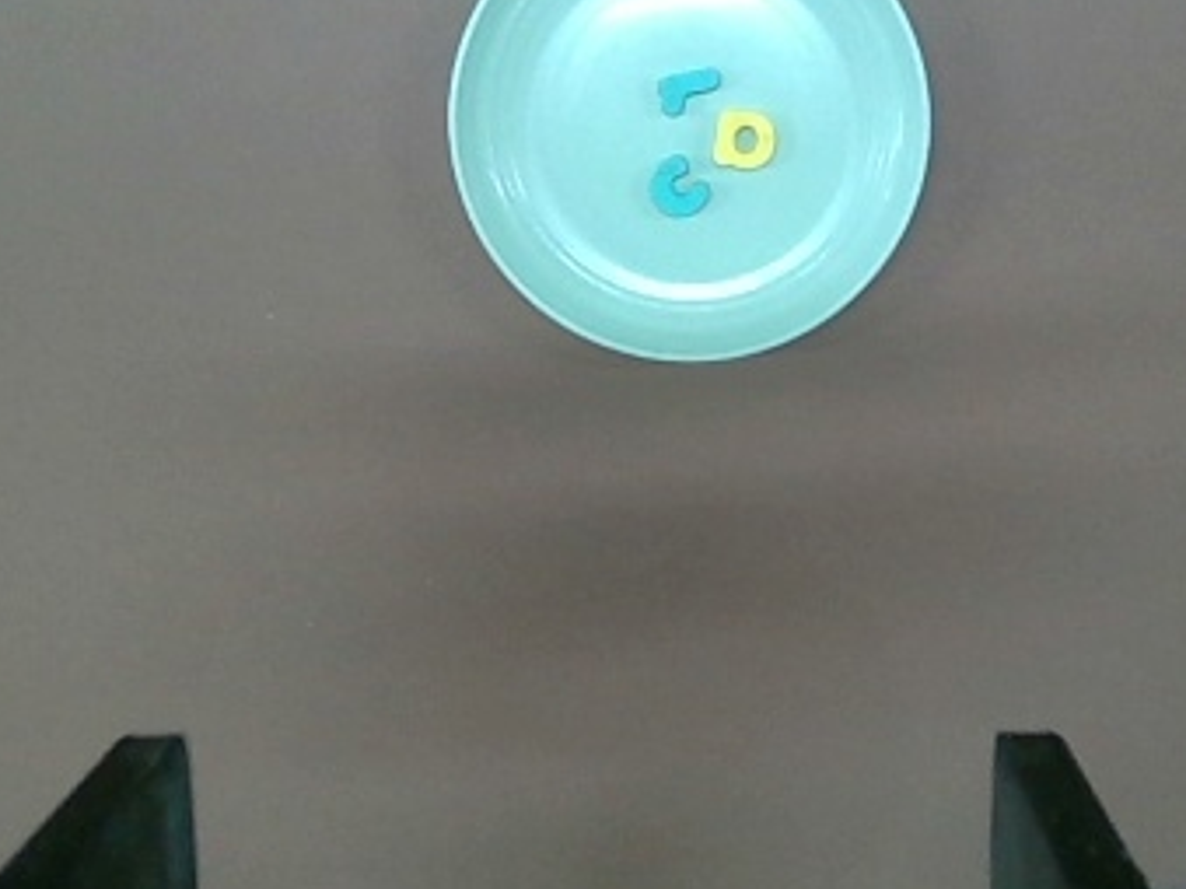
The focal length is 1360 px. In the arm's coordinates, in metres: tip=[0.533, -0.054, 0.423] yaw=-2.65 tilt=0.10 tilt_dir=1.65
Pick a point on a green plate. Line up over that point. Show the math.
Green plate: at (690, 85)
Where the gripper would land: (700, 214)
Offset right in the picture ≈ -0.004 m
Offset up in the picture ≈ 0.054 m
Picture right, in the arm's axes = (cos(yaw), sin(yaw)) = (cos(-2.65), sin(-2.65)) = (-0.882, -0.472)
Picture up, in the arm's axes = (-sin(yaw), cos(yaw)) = (0.472, -0.882)
Move = offset right × picture right + offset up × picture up = -0.004 × (-0.882, -0.472) + 0.054 × (0.472, -0.882) = (0.029, -0.046) m
Goal = tip + move = (0.533, -0.054) + (0.029, -0.046) = (0.562, -0.100) m
Distance to move = √(0.029² + (-0.046)²) = 0.054 m
Lined up already (within 0.02 m)? 0.054 ≥ 0.02, so no
